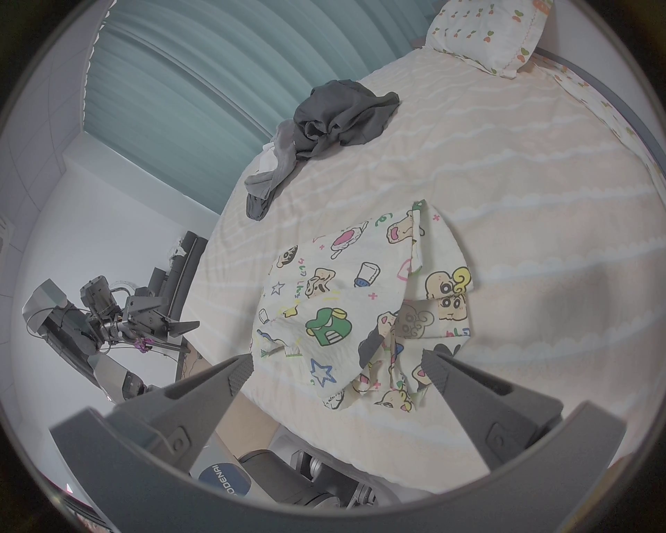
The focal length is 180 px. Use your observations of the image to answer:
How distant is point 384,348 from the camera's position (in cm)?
15.8

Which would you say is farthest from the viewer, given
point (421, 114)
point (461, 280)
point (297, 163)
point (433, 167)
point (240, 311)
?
point (297, 163)

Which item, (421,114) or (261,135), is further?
(261,135)

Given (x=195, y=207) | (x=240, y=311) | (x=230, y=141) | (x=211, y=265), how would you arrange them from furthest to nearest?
(x=195, y=207) > (x=230, y=141) > (x=211, y=265) > (x=240, y=311)

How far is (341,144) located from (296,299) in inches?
17.29

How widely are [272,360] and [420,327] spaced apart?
0.232 meters

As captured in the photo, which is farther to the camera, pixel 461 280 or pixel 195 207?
pixel 195 207

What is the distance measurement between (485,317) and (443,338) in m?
0.047

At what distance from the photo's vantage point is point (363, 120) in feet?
1.102

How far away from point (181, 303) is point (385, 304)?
2.612 meters

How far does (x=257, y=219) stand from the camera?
56.5 centimetres

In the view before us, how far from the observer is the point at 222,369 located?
65 mm

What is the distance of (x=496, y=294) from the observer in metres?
0.133

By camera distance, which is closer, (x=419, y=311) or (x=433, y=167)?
(x=419, y=311)

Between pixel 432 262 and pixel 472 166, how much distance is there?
6.50 inches

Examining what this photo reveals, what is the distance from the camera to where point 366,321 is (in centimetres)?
16.1

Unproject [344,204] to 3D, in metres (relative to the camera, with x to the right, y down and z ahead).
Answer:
(0.022, -0.114, 0.316)

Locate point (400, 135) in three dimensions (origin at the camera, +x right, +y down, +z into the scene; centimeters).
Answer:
(13.7, -26.4, 29.9)

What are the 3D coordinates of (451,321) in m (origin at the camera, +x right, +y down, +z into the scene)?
(0.110, 0.051, 0.145)

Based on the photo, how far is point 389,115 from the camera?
33.8cm

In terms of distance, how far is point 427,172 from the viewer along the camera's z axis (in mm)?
229

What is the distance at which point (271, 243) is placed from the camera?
441mm

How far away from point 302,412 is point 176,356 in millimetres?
2927
